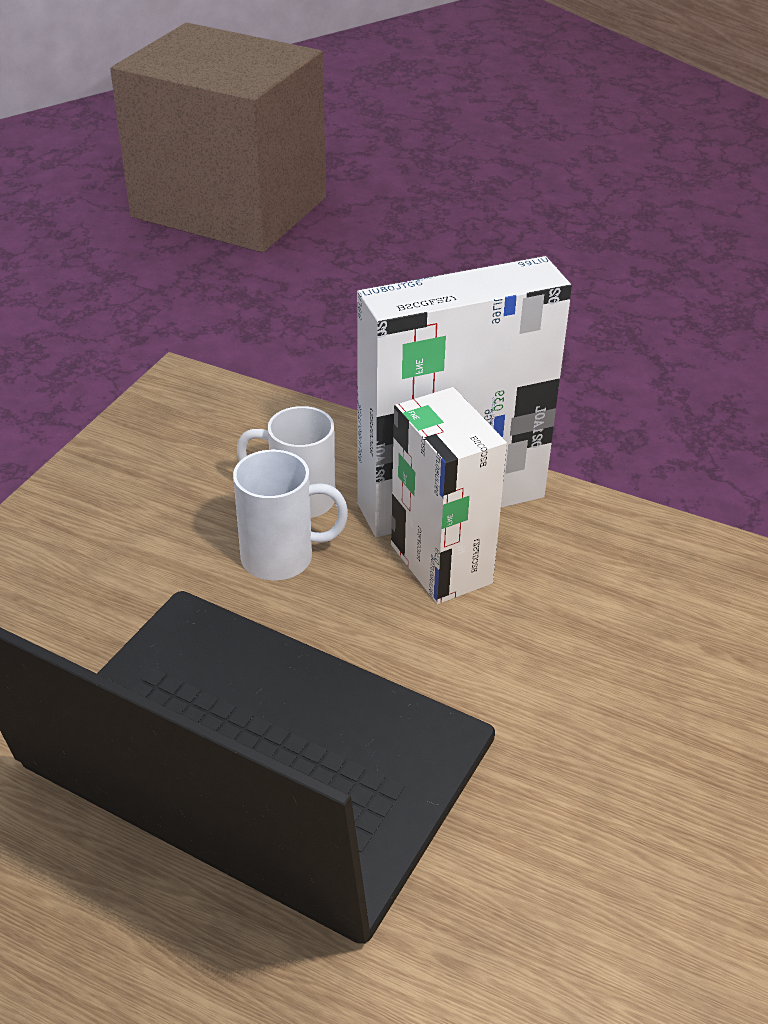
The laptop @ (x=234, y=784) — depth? Approx. 33.4 inches
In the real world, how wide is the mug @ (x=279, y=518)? Approx. 4.2 inches
